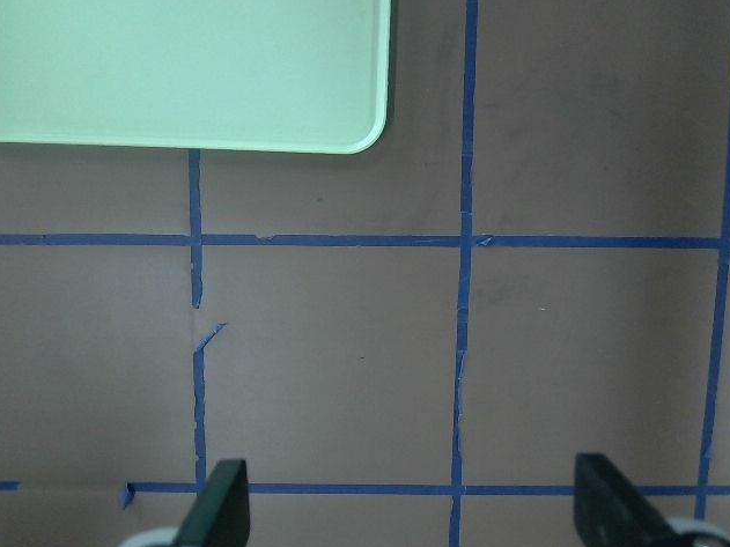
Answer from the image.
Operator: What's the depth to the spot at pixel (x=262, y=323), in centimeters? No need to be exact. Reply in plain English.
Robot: The depth of the spot at pixel (x=262, y=323) is 50 cm.
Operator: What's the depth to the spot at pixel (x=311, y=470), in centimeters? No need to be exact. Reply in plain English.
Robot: The depth of the spot at pixel (x=311, y=470) is 51 cm.
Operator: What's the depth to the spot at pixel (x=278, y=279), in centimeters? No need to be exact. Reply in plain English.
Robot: The depth of the spot at pixel (x=278, y=279) is 49 cm.
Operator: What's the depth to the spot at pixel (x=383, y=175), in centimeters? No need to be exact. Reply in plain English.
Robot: The depth of the spot at pixel (x=383, y=175) is 48 cm.
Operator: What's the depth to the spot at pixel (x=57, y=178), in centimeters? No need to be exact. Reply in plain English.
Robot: The depth of the spot at pixel (x=57, y=178) is 48 cm.
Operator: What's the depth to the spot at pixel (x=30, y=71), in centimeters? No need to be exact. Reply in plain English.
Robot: The depth of the spot at pixel (x=30, y=71) is 47 cm.
